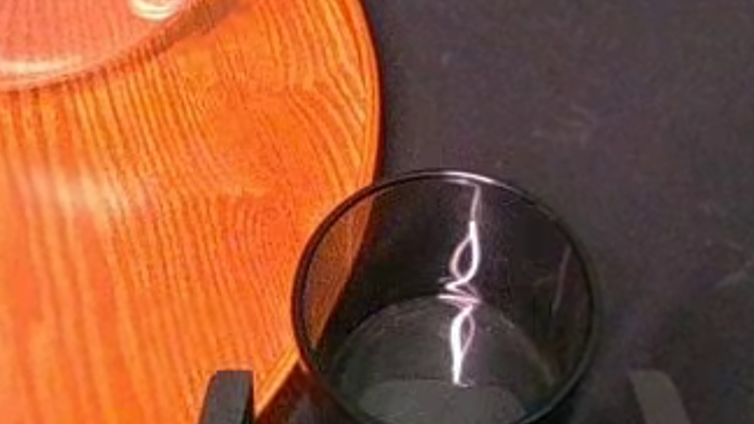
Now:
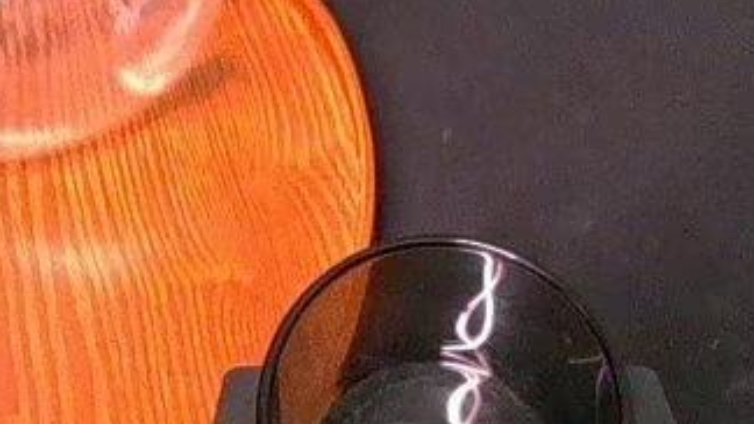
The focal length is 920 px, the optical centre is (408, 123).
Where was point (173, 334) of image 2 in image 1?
[189, 245]
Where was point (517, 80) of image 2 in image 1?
[514, 6]
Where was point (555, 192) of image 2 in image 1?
[553, 108]
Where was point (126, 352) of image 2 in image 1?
[145, 264]
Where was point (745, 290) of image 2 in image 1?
[739, 193]
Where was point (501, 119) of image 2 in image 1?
[500, 43]
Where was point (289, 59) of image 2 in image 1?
out of view
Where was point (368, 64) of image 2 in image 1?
out of view
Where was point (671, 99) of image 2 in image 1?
[664, 20]
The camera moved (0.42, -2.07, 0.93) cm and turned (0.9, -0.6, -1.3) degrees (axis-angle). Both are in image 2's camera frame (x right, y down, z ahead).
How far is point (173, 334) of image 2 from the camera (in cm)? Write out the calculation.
In image 1: (189, 245)
Lens distortion: small
Without the rotation = (189, 245) rotated by (-0.9, 0.6, 1.3) degrees = (196, 255)
Shift in y = 255 - 334 = -79 px
Pixels from centre = 255 - 123 = 132 px
Depth = (focal length * move down - pixels from centre * move ahead) / shift = (920 * (-2.07) - 132 * 0.93) / (-79) = (-1904.4 - 122.76) / (-79) = -2027.16 / (-79) = 25.7 cm
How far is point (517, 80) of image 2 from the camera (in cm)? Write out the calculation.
In image 1: (514, 6)
Lens distortion: small
Without the rotation = (514, 6) rotated by (-0.9, 0.6, 1.3) degrees = (526, 23)
Shift in y = 23 - 80 = -57 px
Pixels from centre = 23 - 123 = -100 px
Depth = (focal length * move down - pixels from centre * move ahead) / shift = (920 * (-2.07) - (-100) * 0.93) / (-57) = (-1904.4 - (-93)) / (-57) = -1811.4 / (-57) = 31.8 cm
